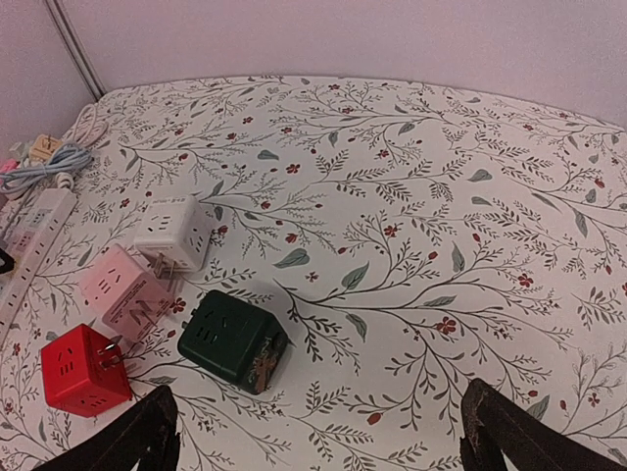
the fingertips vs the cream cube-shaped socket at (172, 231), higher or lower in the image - Lower.
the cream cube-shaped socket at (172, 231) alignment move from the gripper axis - Left 126 mm and down 28 mm.
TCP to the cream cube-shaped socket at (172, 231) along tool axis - 195 mm.
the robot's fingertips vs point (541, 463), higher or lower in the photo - Higher.
